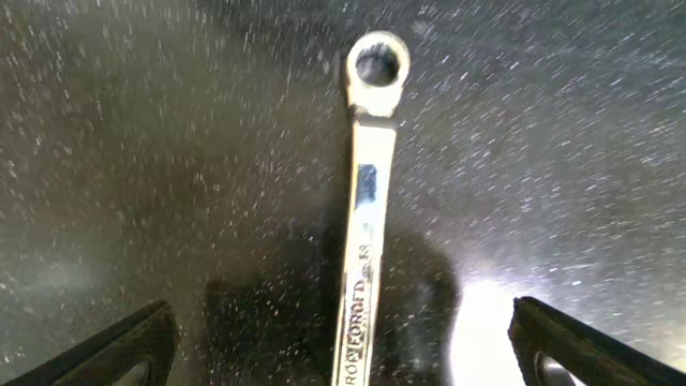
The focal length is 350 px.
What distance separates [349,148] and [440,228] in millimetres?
44

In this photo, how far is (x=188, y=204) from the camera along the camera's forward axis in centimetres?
12.4

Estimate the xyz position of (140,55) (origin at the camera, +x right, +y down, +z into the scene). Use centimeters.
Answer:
(-7.4, -5.3, 13.1)

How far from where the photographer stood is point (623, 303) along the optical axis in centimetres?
12.2

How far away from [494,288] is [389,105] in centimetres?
7.5

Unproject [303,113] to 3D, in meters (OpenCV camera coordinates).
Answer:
(-0.012, -0.030, 0.129)

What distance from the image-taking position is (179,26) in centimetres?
13.3

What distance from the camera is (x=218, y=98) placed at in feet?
0.425

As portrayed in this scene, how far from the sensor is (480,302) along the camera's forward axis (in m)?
0.121

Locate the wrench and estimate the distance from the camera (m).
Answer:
(364, 214), 0.122 m

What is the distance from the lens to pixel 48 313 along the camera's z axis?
0.117m

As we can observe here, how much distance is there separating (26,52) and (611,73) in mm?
225

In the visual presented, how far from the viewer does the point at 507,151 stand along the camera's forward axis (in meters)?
0.129

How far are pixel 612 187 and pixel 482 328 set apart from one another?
72mm

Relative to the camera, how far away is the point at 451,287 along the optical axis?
0.400 feet
